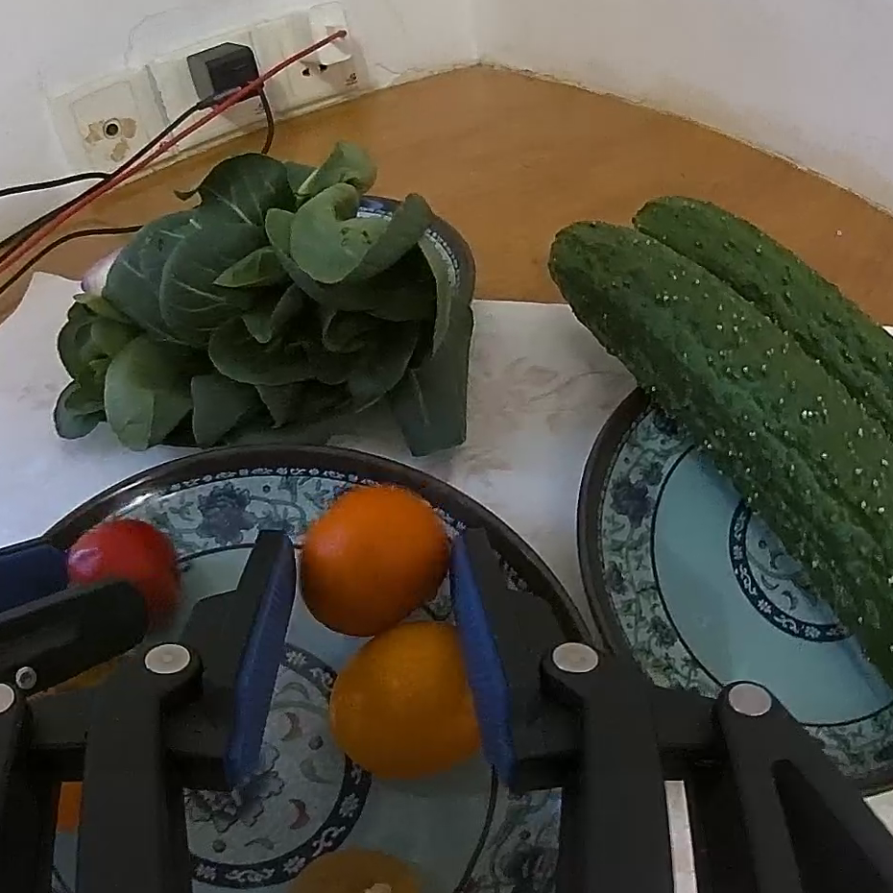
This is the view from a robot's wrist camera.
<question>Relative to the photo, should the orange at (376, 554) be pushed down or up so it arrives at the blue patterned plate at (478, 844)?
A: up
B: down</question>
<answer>B</answer>
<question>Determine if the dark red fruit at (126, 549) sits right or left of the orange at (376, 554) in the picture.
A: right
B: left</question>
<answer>B</answer>
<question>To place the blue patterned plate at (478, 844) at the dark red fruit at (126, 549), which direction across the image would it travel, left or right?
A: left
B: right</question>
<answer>A</answer>
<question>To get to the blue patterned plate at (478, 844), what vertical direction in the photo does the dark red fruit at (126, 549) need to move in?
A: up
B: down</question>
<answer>B</answer>
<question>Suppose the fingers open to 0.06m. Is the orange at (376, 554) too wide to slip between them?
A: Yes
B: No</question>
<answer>B</answer>
